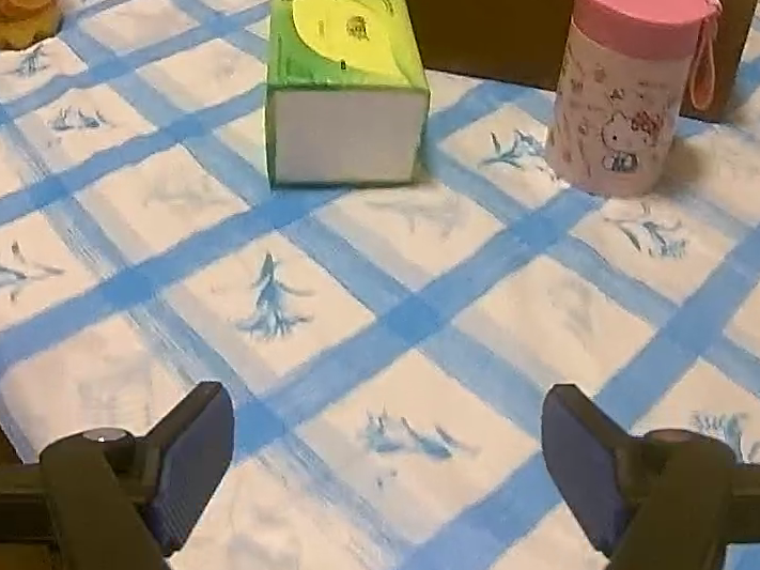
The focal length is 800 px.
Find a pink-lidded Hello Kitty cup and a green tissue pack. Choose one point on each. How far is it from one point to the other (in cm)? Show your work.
Pink-lidded Hello Kitty cup: at (644, 27), depth ≈ 45.1 cm
Green tissue pack: at (346, 85), depth ≈ 47.4 cm
Offset across the image ≈ 18.0 cm
Depth offset = 47.4 − 45.1 = 2.3 cm
Straight-line distance = √(offset across the image² + depth offset²) = √(18.0² + 2.3²) = 18.1 cm
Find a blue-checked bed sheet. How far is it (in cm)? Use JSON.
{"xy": [103, 244], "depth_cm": 46.5}
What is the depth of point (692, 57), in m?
0.476
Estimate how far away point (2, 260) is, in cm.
44.8
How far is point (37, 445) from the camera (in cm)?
35.4
